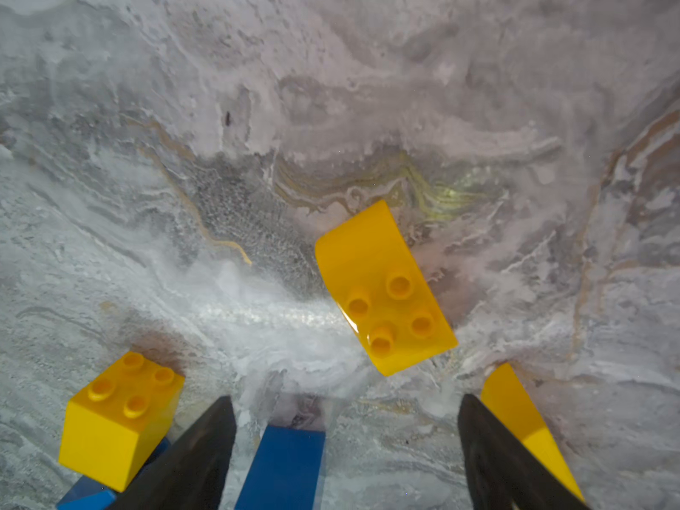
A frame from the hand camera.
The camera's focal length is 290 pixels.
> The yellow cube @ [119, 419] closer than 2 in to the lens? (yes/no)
no
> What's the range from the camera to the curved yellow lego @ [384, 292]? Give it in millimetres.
101 mm, roughly.
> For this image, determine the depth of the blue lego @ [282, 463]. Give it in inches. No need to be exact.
I'd say 5 in.
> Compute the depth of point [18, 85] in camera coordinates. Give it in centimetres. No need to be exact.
I'd say 11 cm.
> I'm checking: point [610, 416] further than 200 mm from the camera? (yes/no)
no
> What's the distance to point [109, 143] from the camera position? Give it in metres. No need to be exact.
0.12 m or so.
